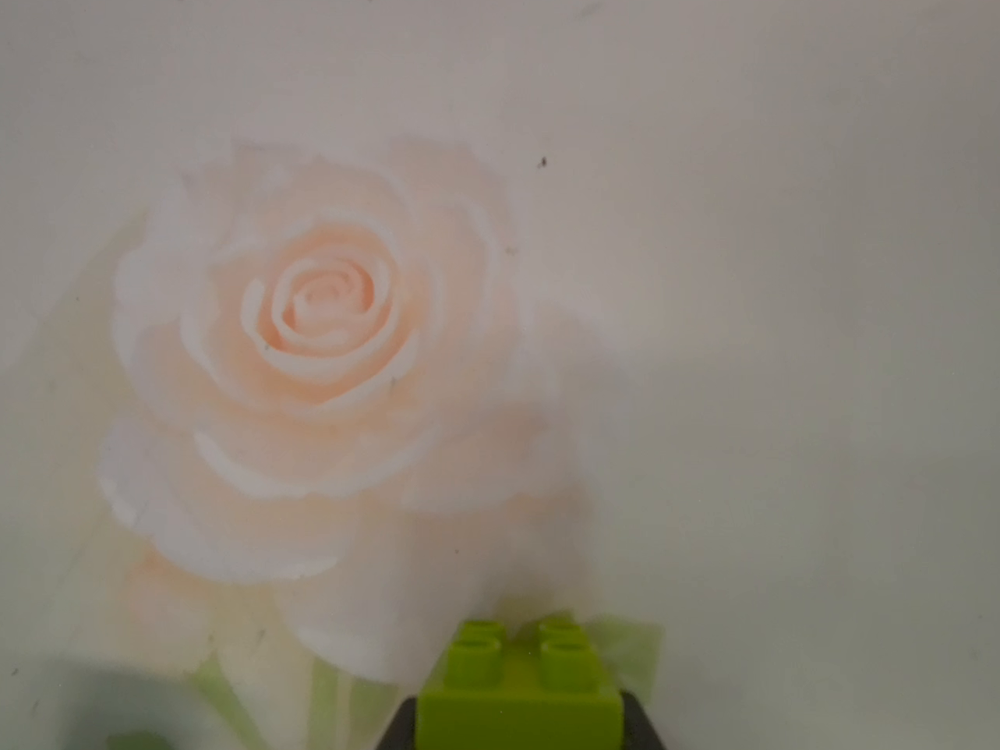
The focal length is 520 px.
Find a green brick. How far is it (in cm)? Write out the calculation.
Pixel: (521, 703)
Edge pixels: (416, 729), (622, 732)
Size in the image = √((622 - 416)² + (732 - 729)²) = 206 px
Real size ≈ 3.3 cm
Distance = focal length × real size / size in the image = 520 × 3.3 / 206 = 8.3 cm
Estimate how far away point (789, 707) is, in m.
0.113
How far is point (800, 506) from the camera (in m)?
0.116
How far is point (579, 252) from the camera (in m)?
0.121
